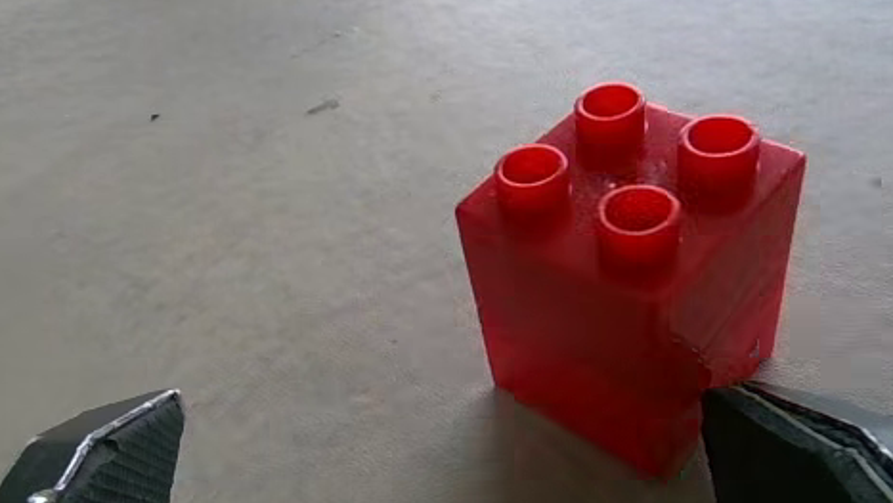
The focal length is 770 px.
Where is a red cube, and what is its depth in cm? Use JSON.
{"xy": [633, 274], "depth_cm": 8.7}
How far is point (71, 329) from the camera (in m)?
0.160
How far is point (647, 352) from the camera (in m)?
0.091
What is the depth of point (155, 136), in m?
0.209
